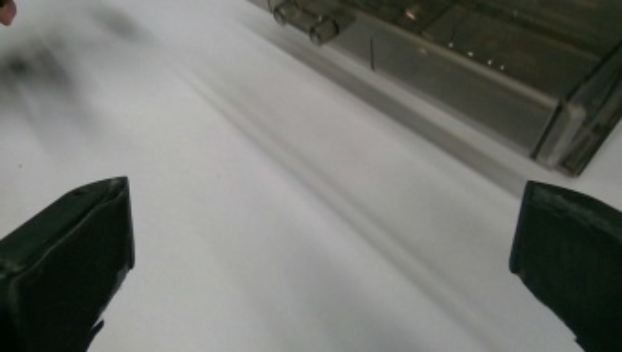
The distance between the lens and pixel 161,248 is 0.220 m.
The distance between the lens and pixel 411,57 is 0.147 m.
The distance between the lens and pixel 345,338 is 0.182 m.
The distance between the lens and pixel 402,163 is 0.228 m.
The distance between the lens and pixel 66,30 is 0.368 m.
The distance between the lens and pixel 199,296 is 0.201 m.
